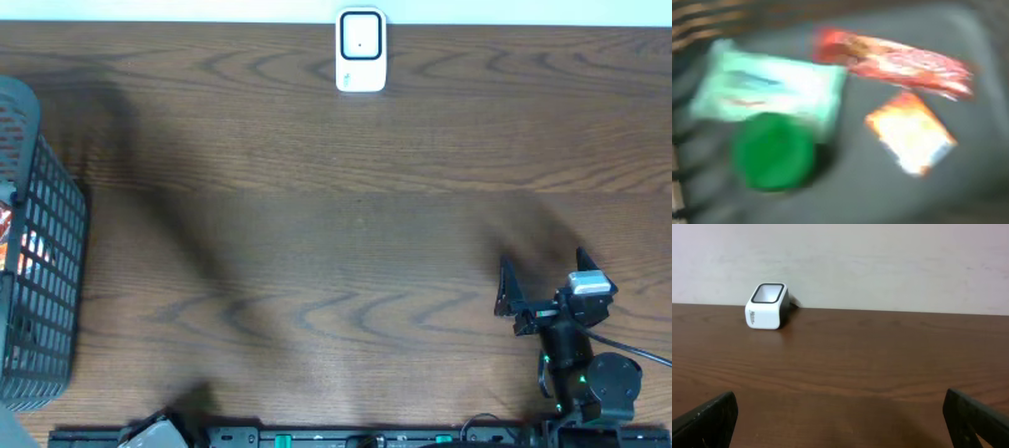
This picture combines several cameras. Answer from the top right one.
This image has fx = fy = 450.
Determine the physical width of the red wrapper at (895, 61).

Around 47 mm across.

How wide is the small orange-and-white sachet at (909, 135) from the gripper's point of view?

About 81 mm, judging by the image.

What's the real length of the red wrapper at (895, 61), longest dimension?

Somewhere around 176 mm.

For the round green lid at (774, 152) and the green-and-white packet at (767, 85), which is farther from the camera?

The green-and-white packet is more distant.

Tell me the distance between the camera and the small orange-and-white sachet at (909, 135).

About 467 mm.

